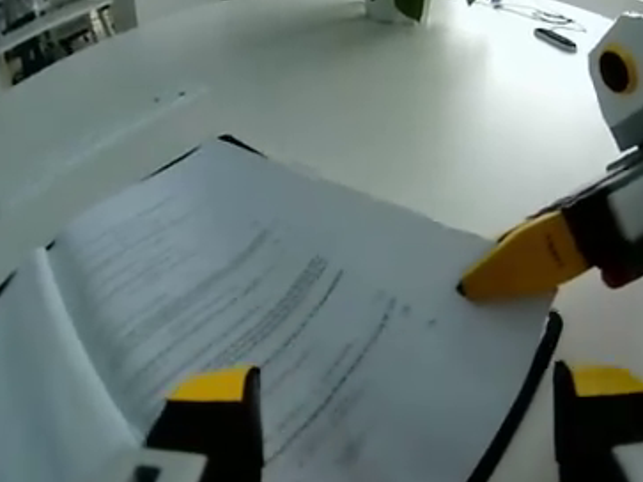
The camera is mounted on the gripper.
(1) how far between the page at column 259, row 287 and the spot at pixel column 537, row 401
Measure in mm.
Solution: 160 millimeters
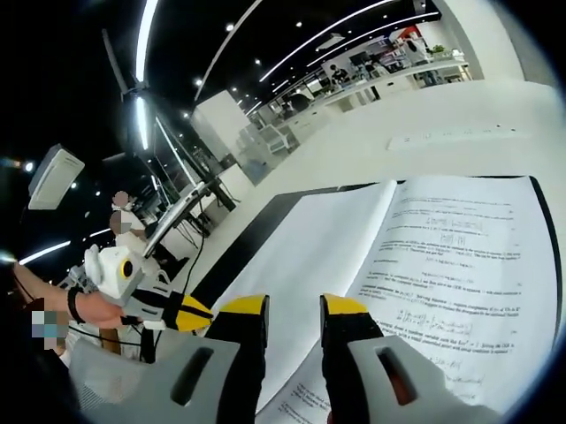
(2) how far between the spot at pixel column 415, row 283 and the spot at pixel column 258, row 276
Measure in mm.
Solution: 185 millimeters
